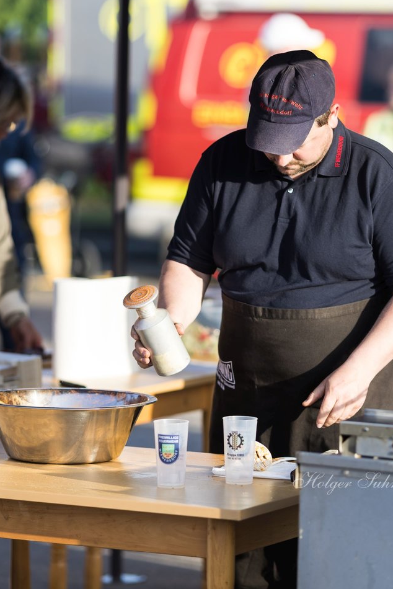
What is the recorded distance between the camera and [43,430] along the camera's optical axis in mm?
5876

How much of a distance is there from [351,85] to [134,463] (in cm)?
1723

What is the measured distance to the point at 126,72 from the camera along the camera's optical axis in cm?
1050

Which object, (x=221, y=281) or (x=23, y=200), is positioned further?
(x=23, y=200)

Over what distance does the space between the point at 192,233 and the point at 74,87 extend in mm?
23298

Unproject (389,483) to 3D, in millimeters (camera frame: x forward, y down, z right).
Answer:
(4898, 387, 394)

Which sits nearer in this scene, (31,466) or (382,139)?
(31,466)

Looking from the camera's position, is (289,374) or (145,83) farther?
(145,83)

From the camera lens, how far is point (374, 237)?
6.34 m

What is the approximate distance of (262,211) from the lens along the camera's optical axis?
21.4ft

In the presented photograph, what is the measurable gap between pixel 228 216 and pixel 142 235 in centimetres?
1869

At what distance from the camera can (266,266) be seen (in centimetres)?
648

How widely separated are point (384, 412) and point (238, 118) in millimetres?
18756

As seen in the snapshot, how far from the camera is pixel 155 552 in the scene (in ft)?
17.2

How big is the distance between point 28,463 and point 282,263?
0.93 meters

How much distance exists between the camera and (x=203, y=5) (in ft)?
80.6

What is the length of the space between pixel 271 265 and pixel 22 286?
3.55 meters

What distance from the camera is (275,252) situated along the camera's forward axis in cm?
645

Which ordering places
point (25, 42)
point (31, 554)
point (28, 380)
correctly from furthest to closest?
point (25, 42), point (31, 554), point (28, 380)

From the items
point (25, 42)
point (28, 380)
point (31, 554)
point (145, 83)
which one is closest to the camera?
point (28, 380)

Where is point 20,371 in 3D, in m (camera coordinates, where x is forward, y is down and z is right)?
(7.85, 0.25, -0.58)

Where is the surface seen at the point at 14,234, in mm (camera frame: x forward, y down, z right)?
(13967, -348, -1059)

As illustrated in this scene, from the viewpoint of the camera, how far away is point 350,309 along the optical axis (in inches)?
254
